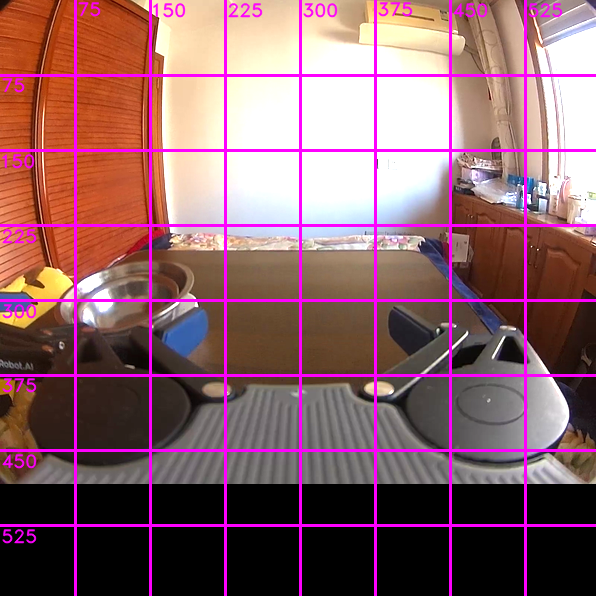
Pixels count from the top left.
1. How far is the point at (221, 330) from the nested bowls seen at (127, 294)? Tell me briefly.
About 0.13 m apart.
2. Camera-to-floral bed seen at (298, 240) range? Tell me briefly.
Maybe 1.55 m.
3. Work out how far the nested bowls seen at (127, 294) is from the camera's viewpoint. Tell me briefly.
About 0.30 m from the camera.
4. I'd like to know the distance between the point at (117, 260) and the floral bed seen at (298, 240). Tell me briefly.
0.97 m or so.
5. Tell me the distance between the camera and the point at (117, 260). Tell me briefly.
The point at (117, 260) sits about 1.08 m away.
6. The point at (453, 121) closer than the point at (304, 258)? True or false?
false
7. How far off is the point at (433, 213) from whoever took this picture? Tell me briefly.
Maybe 2.14 m.
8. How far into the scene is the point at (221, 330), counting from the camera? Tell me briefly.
Maybe 0.32 m.
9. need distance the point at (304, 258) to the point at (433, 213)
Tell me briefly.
About 1.97 m, straight-line.
